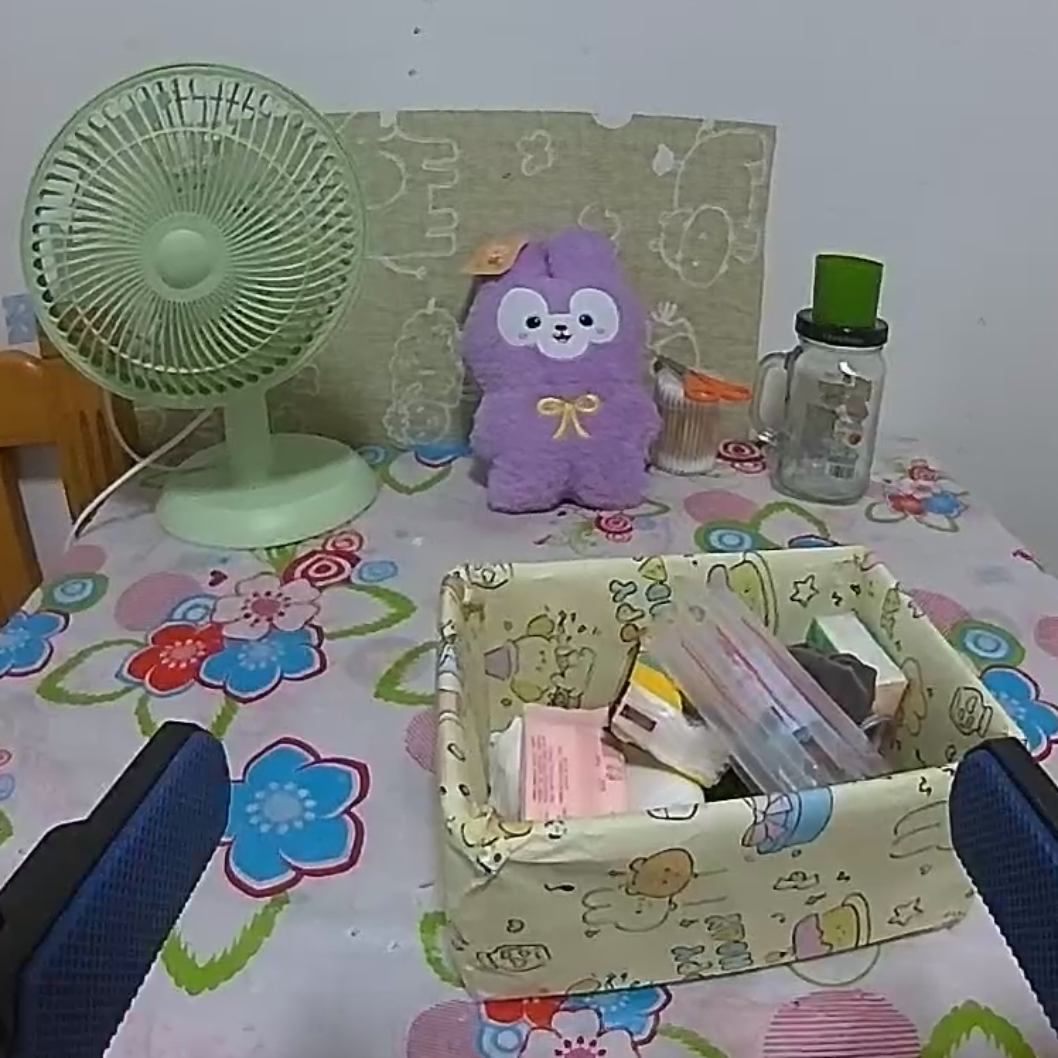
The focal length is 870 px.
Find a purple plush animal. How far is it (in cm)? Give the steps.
Position in the image: (556, 333)
Endpoints: (476, 380), (645, 363)
Apparent size = sqrt((645 - 476)^2 + (380 - 363)^2) = 170 px
Physical size ≈ 12.7 cm
Distance = focal length * physical size / apparent size = 870 * 12.7 / 170 = 65.0 cm
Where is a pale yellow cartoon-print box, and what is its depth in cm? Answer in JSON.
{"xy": [713, 888], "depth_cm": 24.8}
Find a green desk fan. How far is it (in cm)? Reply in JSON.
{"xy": [194, 211], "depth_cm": 44.2}
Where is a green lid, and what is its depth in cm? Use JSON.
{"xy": [846, 287], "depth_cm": 60.7}
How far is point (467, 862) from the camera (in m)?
0.230
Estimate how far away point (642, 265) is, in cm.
72.1
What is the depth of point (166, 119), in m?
0.422
